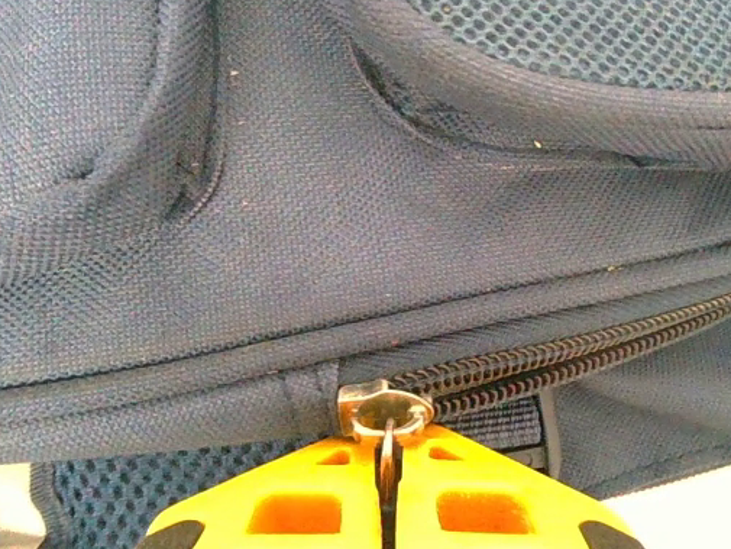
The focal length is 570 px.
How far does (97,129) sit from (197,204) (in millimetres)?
16

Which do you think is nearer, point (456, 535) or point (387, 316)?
point (456, 535)

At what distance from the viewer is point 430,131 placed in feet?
0.27

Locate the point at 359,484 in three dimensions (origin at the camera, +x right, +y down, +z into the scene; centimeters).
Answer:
(-0.1, 2.7, 7.3)

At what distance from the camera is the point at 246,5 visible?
8.1cm

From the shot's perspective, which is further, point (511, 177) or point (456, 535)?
point (511, 177)

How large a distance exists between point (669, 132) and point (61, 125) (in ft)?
0.28

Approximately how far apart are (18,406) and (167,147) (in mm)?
43

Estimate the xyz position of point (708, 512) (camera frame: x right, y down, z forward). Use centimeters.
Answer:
(9.2, 6.3, 15.0)

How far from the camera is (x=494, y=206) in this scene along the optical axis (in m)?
0.09

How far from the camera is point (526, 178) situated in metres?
0.09

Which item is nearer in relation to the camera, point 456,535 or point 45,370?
point 456,535

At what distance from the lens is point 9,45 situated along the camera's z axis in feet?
0.27

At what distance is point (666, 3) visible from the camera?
0.08 meters

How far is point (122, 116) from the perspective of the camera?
0.08 meters

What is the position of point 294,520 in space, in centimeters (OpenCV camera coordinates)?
(-0.9, 3.1, 7.4)

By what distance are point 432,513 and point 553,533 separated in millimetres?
14

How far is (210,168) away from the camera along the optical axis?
0.270 ft

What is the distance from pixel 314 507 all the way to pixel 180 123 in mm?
55

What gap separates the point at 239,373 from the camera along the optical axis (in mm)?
84

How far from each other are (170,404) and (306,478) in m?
0.03
